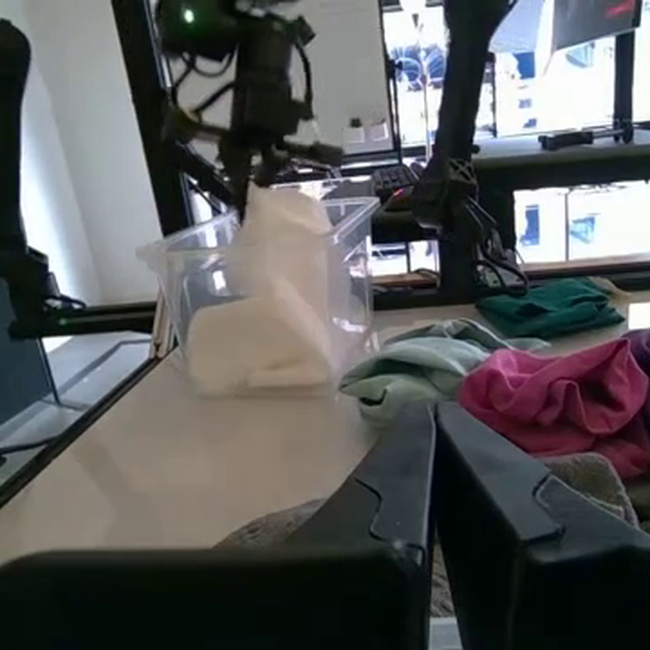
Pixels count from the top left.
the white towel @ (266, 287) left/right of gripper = left
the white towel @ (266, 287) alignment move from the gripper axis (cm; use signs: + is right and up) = [-11.4, -9.9]
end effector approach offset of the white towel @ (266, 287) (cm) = 41.0
